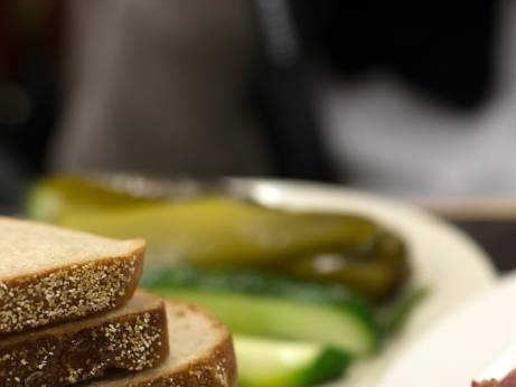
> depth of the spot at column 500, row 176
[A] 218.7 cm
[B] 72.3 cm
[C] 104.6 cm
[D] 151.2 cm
[B] 72.3 cm
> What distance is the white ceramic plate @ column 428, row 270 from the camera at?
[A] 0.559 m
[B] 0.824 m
[A] 0.559 m
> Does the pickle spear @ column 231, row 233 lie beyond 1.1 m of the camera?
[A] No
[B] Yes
[A] No
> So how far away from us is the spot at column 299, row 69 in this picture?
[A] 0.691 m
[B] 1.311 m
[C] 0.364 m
[A] 0.691 m
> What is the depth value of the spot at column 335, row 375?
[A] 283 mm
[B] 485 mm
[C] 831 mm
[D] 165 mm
[B] 485 mm
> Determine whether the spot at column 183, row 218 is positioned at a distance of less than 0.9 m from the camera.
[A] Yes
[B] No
[A] Yes
